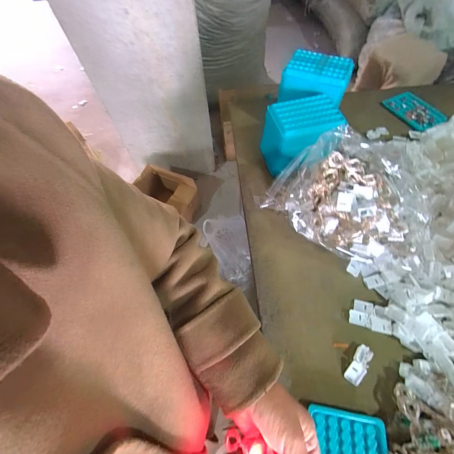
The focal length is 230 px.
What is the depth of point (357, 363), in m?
0.333
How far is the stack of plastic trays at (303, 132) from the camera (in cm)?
47.9
